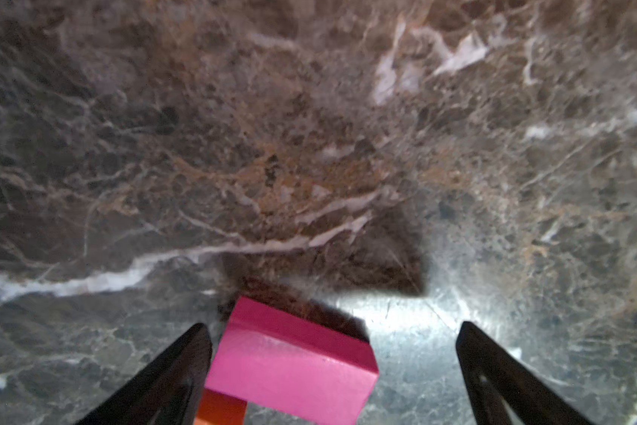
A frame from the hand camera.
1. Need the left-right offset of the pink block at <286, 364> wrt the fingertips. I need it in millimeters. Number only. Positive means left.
16
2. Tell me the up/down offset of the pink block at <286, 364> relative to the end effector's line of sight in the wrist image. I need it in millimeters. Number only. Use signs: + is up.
-4
